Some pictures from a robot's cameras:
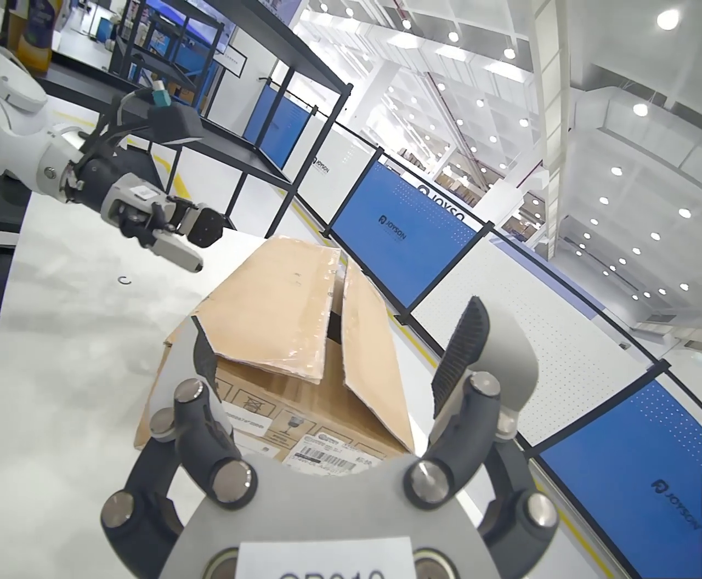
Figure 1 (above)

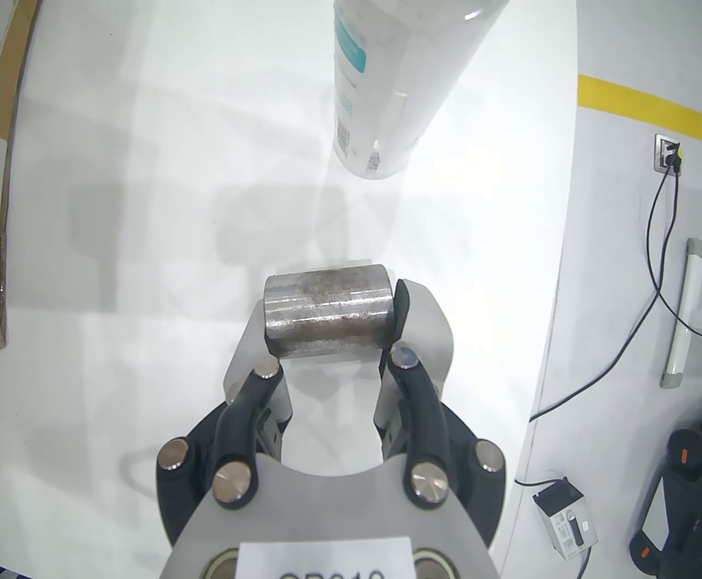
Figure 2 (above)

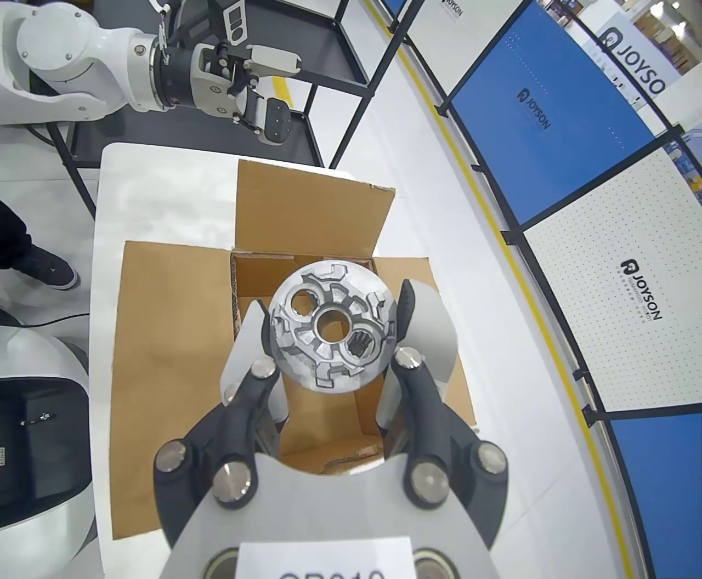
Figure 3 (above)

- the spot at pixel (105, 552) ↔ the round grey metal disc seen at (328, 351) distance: 0.47 m
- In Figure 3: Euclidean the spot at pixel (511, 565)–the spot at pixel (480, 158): 2.80 m
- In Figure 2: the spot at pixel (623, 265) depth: 0.73 m
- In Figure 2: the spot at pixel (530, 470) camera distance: 0.81 m
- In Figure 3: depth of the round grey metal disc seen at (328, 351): 0.12 m
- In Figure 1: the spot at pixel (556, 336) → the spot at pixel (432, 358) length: 0.92 m
